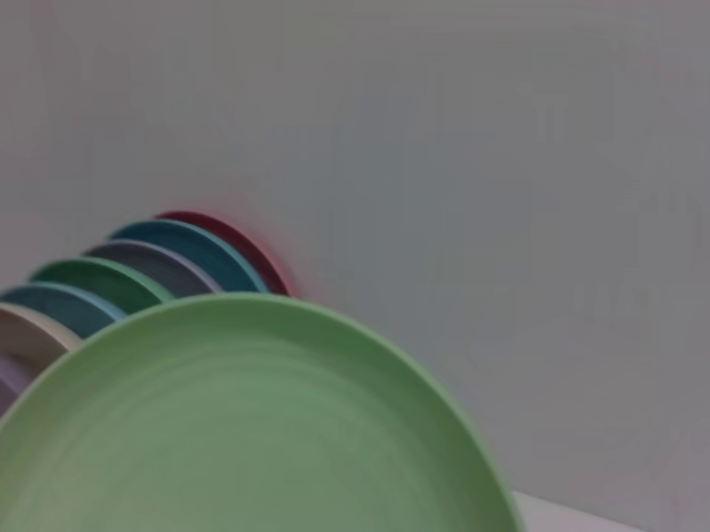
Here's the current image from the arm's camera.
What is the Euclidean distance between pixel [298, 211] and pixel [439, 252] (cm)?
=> 10.7 centimeters.
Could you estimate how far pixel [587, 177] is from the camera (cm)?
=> 37.6 centimeters.
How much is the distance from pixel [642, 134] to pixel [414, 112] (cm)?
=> 13.0 centimeters.
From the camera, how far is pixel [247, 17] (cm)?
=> 43.4 centimeters.
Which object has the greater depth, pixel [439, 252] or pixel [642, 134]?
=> Pixel [439, 252].
